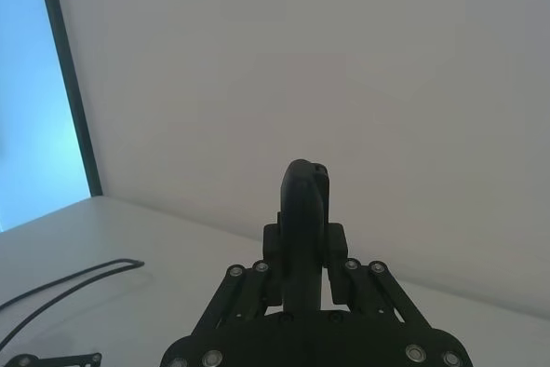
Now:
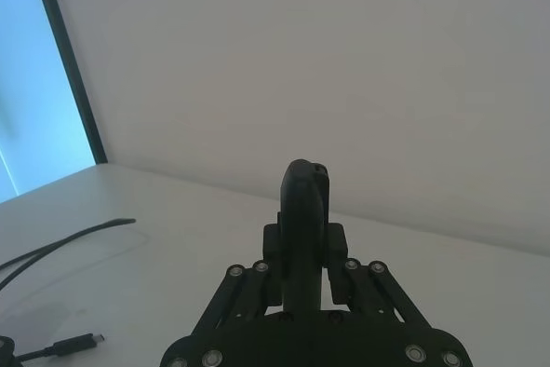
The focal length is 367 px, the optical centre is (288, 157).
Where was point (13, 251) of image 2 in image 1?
[19, 287]
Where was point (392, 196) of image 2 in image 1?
[378, 249]
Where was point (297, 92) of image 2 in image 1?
[297, 151]
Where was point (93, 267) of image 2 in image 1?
[101, 307]
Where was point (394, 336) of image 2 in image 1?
on the gripper
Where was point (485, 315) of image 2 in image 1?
hidden
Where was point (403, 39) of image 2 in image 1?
[393, 117]
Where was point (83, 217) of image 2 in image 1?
[86, 253]
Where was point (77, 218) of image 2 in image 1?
[81, 254]
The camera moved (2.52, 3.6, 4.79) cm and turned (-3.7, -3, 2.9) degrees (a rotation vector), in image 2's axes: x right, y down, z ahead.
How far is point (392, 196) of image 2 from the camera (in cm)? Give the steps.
Same point in image 1: (378, 249)
Lens distortion: small
Without the rotation = (378, 249) rotated by (3.7, 3, -2.9) degrees = (401, 220)
Parallax in y = 220 − 196 = 24 px
Pixels from centre = 220 − 157 = 63 px
Depth = (focal length × move down − pixels from centre × move ahead) ÷ parallax = (367 × 3.6 − 63 × 4.79) ÷ 24 = (1321.2 − 301.77) ÷ 24 = 1019.43 ÷ 24 = 42.5 cm
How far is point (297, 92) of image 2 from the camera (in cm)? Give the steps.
Same point in image 1: (297, 151)
Lens distortion: small
Without the rotation = (297, 151) rotated by (3.7, 3, -2.9) degrees = (315, 126)
Parallax in y = 126 − 92 = 34 px
Pixels from centre = 126 − 157 = -31 px
Depth = (focal length × move down − pixels from centre × move ahead) ÷ parallax = (367 × 3.6 − (-31) × 4.79) ÷ 34 = (1321.2 − (-148.49)) ÷ 34 = 1469.69 ÷ 34 = 43.2 cm
